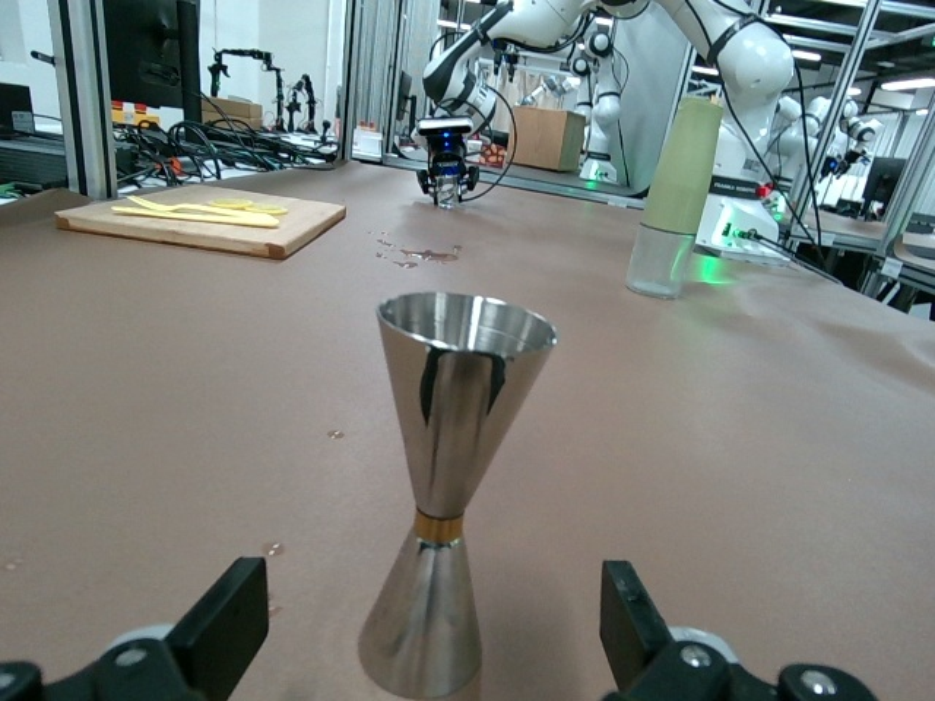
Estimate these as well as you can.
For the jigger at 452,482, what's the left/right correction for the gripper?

5 millimeters right or so.

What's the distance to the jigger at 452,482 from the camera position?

Approximately 157 millimeters.

